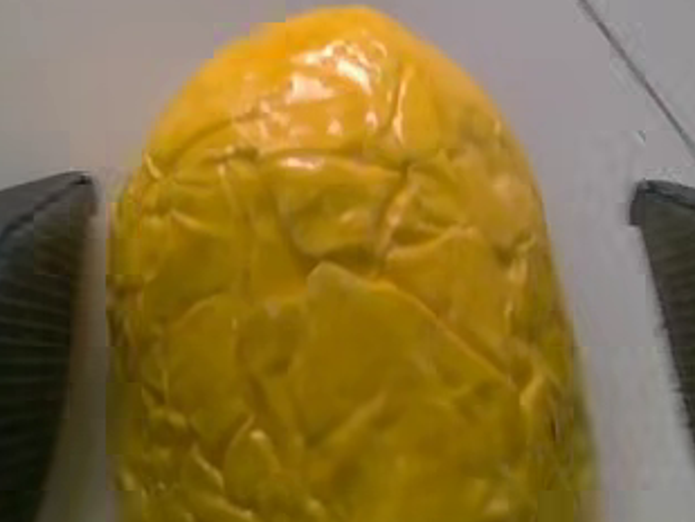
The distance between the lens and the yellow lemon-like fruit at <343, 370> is 0.073 metres.
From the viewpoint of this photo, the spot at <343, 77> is 0.083 metres away.
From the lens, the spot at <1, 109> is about 0.098 metres away.
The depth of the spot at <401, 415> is 0.073 metres.
